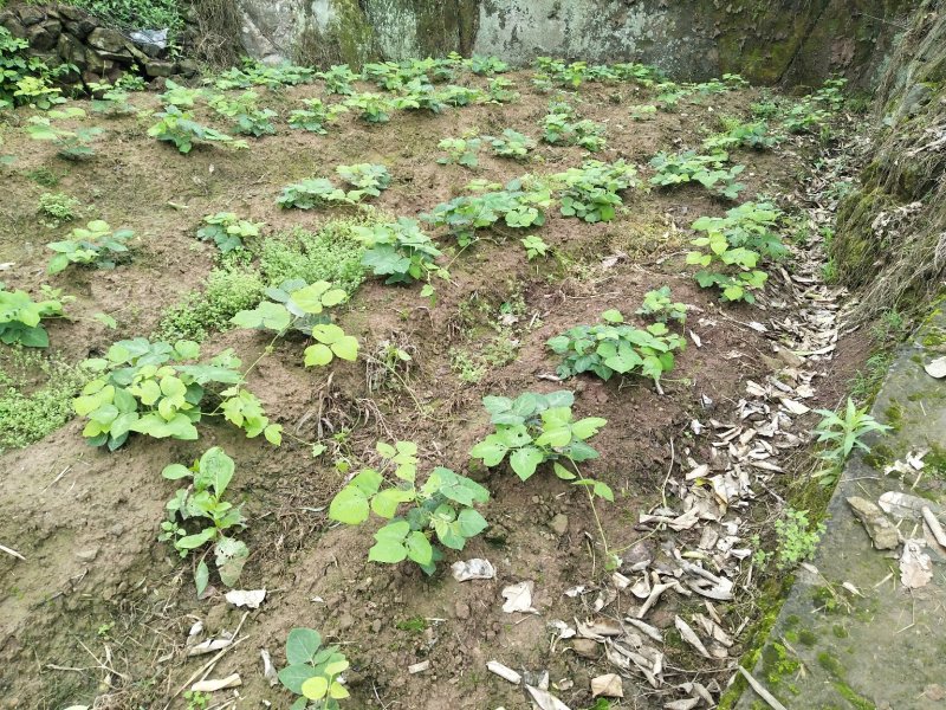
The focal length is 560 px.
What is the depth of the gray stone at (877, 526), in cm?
193.9
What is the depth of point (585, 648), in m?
2.13
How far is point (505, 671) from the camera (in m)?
2.04
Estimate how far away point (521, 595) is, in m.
2.24
